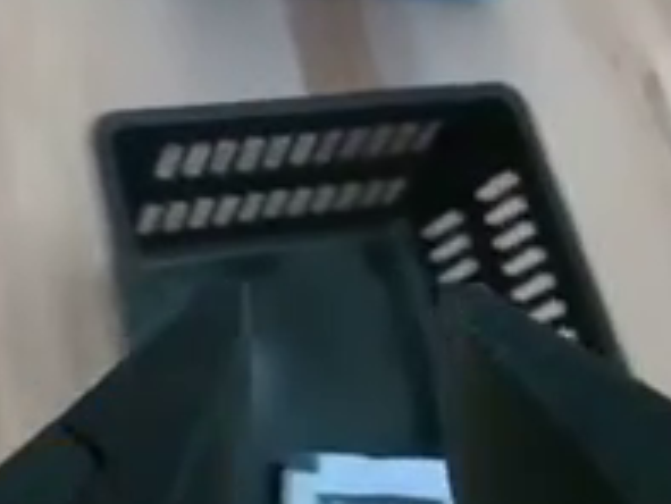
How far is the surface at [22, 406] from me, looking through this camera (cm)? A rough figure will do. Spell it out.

Twenty-six centimetres.

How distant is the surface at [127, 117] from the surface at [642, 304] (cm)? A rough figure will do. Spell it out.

Eighteen centimetres.

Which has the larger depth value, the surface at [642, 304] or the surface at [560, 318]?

The surface at [642, 304].

